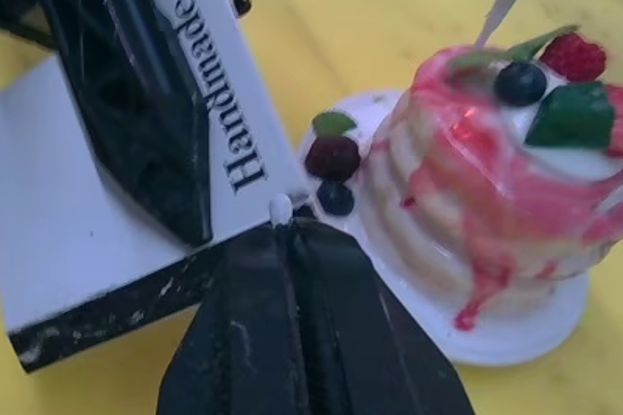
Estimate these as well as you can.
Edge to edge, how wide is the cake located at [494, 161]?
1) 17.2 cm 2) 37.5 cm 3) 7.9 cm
3)
